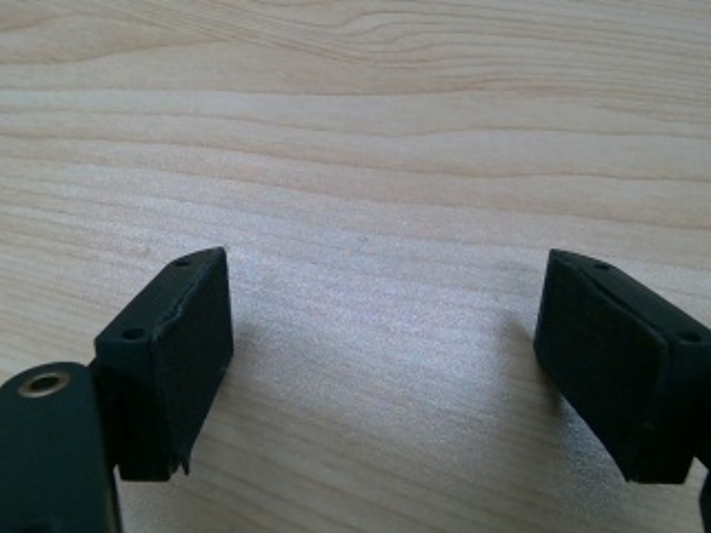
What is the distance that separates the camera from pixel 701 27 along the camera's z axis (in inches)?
6.33

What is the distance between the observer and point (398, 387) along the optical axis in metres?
0.101

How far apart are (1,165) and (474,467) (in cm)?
13.9

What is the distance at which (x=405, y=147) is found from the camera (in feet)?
0.435

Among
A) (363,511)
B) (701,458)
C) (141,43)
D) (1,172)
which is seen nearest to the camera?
(701,458)

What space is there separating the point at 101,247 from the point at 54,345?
25 millimetres

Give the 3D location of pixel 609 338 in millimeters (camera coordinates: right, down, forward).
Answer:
(38, 11, 73)

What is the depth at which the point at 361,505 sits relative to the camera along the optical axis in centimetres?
9.0

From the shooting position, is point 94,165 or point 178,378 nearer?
point 178,378

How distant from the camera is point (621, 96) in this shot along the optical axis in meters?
0.144

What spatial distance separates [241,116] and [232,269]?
0.050 meters

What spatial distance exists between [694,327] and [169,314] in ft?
0.235

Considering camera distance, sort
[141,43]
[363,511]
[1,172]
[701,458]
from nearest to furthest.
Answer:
[701,458] → [363,511] → [1,172] → [141,43]

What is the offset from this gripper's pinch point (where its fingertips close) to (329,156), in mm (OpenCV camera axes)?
(-13, -36, 18)

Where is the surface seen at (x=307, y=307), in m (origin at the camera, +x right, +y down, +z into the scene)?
(-0.011, 0.009, 0.109)

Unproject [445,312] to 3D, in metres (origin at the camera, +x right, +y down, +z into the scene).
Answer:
(0.020, 0.010, 0.109)

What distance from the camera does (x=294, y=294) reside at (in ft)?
0.362

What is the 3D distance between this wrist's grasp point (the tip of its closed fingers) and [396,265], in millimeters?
8

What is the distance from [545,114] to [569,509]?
0.103m

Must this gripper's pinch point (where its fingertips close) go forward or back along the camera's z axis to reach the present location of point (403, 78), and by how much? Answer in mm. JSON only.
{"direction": "forward", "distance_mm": 33}

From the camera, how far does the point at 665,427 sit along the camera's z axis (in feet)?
0.216

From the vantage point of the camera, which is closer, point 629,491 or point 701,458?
point 701,458

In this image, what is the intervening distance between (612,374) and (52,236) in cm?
12.3

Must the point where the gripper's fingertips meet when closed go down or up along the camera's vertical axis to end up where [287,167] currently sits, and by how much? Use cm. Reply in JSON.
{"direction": "up", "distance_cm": 3.3}

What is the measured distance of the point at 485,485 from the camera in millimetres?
92

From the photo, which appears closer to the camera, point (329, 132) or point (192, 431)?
point (192, 431)

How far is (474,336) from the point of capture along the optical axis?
10.7cm
